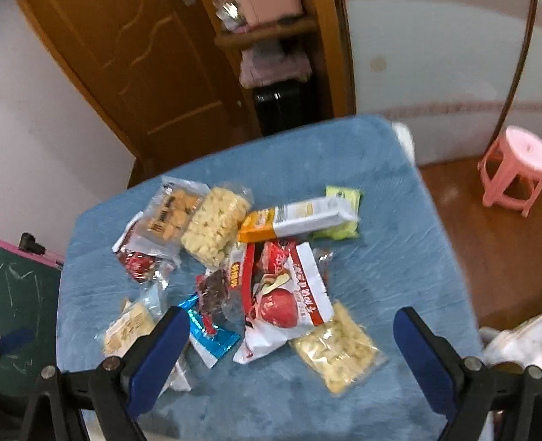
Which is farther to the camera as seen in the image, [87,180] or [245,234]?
[87,180]

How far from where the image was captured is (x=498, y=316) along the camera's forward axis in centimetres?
62.3

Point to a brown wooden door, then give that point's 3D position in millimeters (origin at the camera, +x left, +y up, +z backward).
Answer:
[131, 50], at (725, 865, -954)

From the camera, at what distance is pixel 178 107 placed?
4.336 ft

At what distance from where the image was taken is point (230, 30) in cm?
66.9

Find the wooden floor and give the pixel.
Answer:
[522, 248]

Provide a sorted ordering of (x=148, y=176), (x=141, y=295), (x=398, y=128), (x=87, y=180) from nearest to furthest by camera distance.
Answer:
(x=141, y=295)
(x=398, y=128)
(x=87, y=180)
(x=148, y=176)

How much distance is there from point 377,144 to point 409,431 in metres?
0.350

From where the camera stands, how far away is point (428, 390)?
6.8 cm

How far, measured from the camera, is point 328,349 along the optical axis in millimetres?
204

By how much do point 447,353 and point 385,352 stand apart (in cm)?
16.7

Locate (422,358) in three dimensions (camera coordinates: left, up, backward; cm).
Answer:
(-5.8, -5.3, -7.7)

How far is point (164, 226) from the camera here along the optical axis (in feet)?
1.040

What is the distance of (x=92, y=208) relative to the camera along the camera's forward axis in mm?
460

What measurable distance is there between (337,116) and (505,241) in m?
0.869

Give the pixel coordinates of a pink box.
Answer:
(268,2)

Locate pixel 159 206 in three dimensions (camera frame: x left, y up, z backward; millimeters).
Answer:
(156, 20, -337)

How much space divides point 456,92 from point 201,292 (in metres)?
0.997

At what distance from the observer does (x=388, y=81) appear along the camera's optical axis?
0.656 meters

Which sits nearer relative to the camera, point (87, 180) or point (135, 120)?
point (87, 180)

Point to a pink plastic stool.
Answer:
(516, 166)
